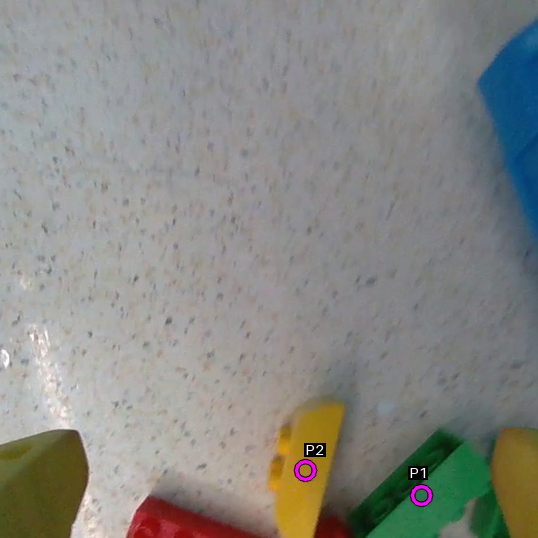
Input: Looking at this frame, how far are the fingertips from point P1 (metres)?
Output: 0.128
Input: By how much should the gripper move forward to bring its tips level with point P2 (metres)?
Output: 0.071
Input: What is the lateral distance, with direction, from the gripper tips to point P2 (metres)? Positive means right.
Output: +0.008
